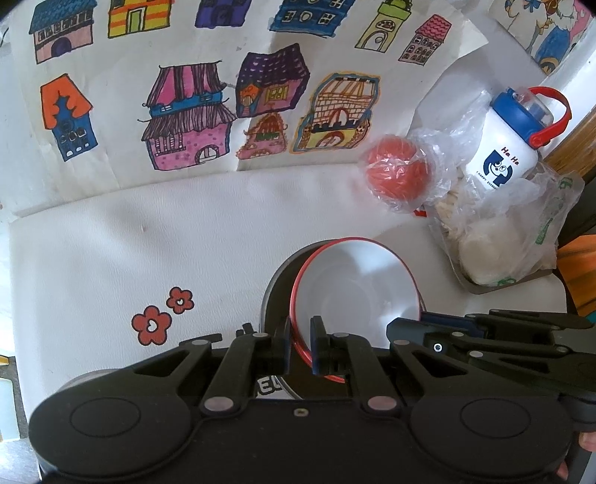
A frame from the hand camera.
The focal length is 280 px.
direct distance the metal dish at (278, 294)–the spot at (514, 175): 319mm
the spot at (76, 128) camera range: 143mm
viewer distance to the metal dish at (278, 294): 168mm
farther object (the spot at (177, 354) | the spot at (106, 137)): The spot at (106, 137)
